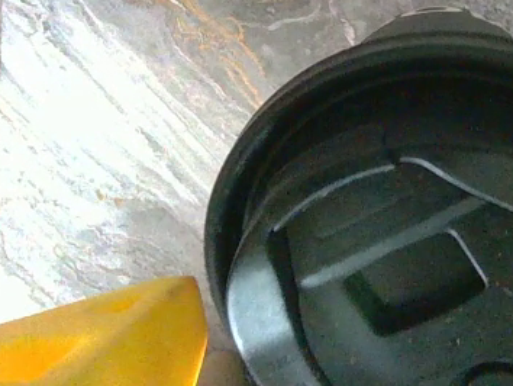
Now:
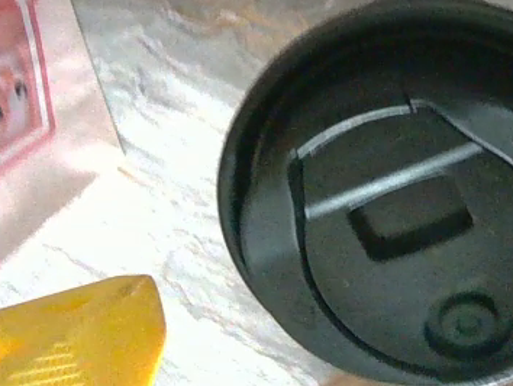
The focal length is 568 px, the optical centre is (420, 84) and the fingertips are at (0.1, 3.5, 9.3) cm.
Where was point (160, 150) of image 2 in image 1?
[38, 93]
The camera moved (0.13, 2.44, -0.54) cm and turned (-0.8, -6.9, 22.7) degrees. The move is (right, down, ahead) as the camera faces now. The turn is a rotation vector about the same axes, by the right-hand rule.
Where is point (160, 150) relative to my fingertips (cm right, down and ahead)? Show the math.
In image 1: (38, 93)
Lens distortion: small
Corrected for the turn = (38, 93) rotated by (0.8, 6.9, -22.7) degrees = (158, 209)
Disparity in y = 209 - 150 = 59 px
Pixels from centre = 209 - 84 = 125 px
Depth = (focal length * move down - pixels from centre * move ahead) / disparity = (568 * 2.44 - 125 * (-0.54)) / 59 = (1385.92 - (-67.5)) / 59 = 1453.42 / 59 = 24.6 cm
Right of the camera = (x - centre x) * depth / focal length = (160 - 420) * 24.6 / 568 = -11.3 cm
Down from the camera = (y - centre y) * depth / focal length = (150 - 84) * 24.6 / 568 = 2.9 cm
Offset = (right, down, depth) - fingertips = (-11.3, 2.9, 24.6) - (0.1, 3.5, 9.3) = (-11.4, -0.6, 15.3) cm
Between the fingers? no
